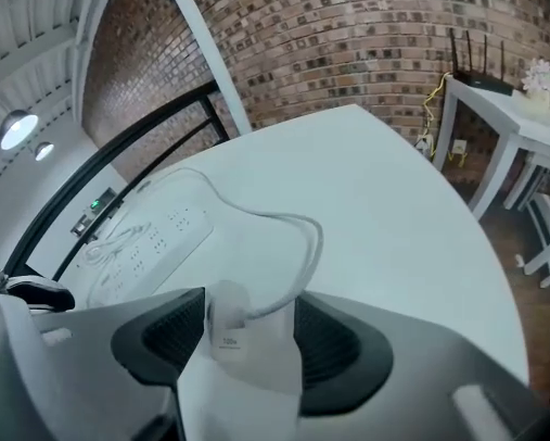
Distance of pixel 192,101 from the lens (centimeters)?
78.7cm
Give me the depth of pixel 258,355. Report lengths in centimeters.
10.6cm
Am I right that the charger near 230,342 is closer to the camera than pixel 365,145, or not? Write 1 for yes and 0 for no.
1
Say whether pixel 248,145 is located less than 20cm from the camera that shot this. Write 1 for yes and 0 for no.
0
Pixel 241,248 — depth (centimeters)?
17.9cm
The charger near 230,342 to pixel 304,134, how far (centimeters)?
35.6cm
